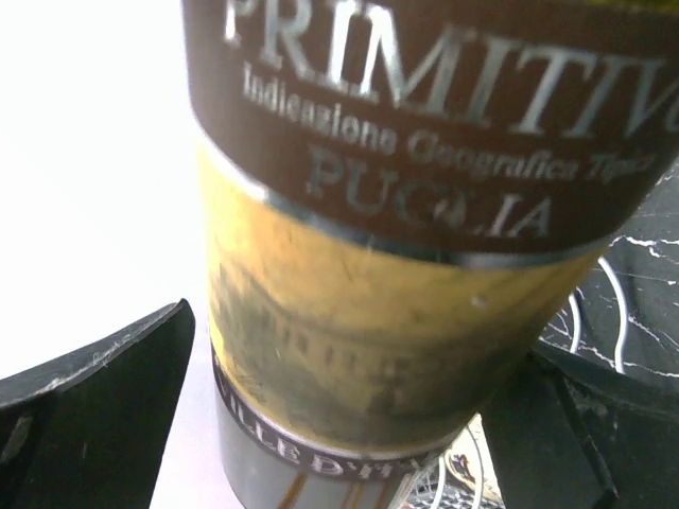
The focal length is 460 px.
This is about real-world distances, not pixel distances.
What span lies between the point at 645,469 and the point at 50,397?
9.2 cm

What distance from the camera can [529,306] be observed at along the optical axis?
0.215ft

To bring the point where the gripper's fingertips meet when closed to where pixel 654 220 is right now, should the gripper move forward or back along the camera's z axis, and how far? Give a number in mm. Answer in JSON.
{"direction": "forward", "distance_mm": 126}

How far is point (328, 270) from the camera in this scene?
2.39 inches

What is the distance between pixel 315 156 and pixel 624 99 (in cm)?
3.1

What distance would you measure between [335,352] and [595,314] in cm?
30.0

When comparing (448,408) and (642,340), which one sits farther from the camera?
(642,340)

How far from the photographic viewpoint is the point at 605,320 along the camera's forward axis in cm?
30.6

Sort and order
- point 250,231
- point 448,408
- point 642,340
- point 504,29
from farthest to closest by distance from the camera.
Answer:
point 642,340
point 448,408
point 250,231
point 504,29

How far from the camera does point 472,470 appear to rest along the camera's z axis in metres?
0.31

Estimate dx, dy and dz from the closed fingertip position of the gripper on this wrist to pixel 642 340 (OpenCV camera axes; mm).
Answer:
(191, 34, 133)

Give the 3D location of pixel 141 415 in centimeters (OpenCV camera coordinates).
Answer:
(-4.8, 3.9, 11.0)

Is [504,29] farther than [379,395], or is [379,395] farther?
[379,395]

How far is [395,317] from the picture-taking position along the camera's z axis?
64mm

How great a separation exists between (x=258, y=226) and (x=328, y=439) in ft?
0.16

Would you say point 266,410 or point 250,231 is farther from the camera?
point 266,410

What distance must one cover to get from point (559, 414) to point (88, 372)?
0.298 ft

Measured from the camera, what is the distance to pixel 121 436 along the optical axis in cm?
9.9

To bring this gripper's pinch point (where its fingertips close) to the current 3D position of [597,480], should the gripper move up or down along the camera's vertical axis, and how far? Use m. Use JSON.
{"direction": "down", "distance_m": 0.018}

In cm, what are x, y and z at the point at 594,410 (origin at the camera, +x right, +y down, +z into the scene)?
(4.2, 2.6, 7.6)

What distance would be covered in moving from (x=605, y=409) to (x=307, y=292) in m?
0.05

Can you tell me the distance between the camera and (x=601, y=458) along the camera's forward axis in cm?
7.4

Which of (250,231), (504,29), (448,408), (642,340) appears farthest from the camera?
(642,340)

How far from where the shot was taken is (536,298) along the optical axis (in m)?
0.06

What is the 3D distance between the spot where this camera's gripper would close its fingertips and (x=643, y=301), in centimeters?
23.3

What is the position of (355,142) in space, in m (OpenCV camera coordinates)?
(0.002, -0.012, 0.049)

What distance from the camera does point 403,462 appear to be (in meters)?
0.10
